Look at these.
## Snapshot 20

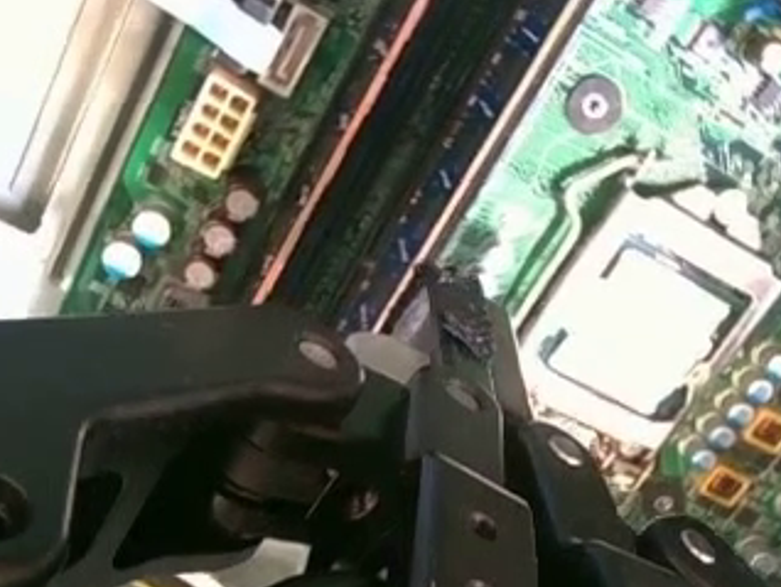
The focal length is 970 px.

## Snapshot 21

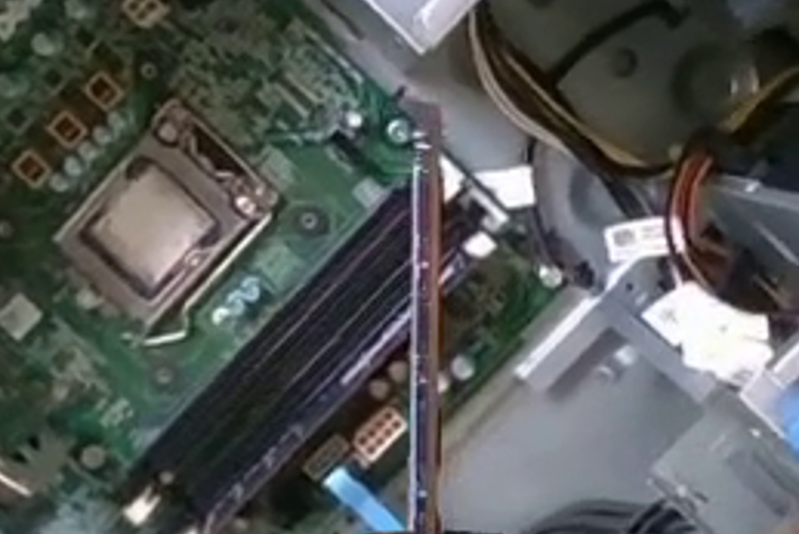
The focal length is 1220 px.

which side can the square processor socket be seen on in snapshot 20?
right
